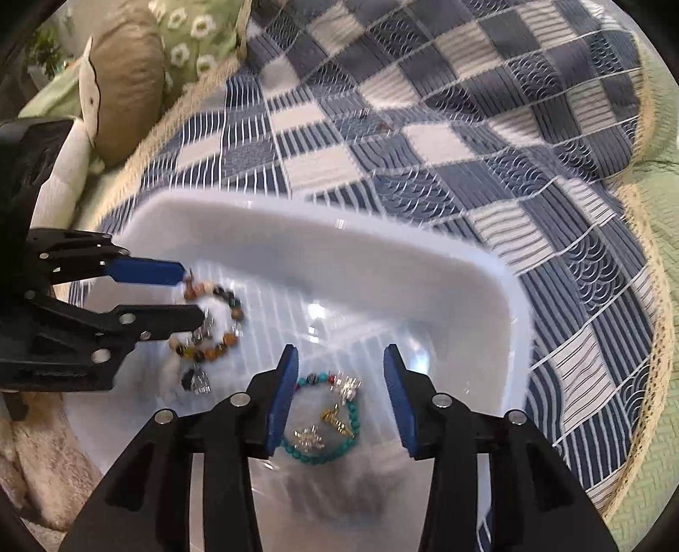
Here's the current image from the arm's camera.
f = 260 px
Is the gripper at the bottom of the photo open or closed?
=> The gripper is open, with a gap between its two fingers.
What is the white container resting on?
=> A blue and white patchwork-patterned cover
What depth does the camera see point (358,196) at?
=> 238 millimetres
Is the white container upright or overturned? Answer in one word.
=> Upright
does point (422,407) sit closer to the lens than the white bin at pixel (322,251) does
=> yes
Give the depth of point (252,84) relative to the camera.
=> 377 millimetres
